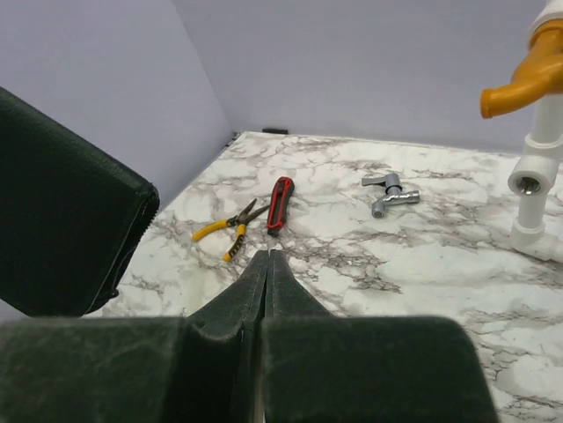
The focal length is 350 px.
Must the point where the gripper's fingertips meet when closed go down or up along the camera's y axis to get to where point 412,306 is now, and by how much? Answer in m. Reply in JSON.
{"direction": "down", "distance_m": 0.102}

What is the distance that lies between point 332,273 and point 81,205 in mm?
426

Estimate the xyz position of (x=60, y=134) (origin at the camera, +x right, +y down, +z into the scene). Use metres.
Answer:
(-0.088, -0.031, 0.135)

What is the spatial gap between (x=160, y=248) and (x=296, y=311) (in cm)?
65.8

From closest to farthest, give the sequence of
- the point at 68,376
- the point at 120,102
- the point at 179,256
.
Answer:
the point at 68,376 < the point at 179,256 < the point at 120,102

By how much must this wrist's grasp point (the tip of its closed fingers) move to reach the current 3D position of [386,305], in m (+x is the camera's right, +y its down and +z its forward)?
(0.144, 0.104, 0.314)

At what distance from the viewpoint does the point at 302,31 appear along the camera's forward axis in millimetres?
659

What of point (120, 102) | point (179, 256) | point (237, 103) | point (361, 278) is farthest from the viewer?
point (237, 103)

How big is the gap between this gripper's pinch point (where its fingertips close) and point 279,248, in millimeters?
447

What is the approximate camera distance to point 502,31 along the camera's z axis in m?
0.491

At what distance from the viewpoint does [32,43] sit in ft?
1.892

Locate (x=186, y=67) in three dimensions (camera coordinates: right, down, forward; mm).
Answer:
(-236, -352, 829)

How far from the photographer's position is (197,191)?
0.800m

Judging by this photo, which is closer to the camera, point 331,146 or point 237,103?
point 331,146

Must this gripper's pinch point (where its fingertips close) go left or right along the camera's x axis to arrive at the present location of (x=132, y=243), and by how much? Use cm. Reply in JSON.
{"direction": "left", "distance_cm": 6.0}

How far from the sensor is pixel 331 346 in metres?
0.032

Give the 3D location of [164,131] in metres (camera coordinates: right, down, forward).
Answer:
(-0.282, -0.192, 0.810)

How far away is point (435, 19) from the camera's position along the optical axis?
527mm

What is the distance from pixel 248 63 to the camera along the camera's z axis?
78.8cm

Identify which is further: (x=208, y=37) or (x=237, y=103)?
(x=237, y=103)

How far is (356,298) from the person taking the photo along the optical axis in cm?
48.4

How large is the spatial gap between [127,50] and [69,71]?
0.426 ft

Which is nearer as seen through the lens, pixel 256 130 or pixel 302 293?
pixel 302 293

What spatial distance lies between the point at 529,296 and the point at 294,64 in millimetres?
585

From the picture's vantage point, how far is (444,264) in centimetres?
48.0

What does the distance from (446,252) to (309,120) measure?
456 mm

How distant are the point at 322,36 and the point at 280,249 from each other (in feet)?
1.331
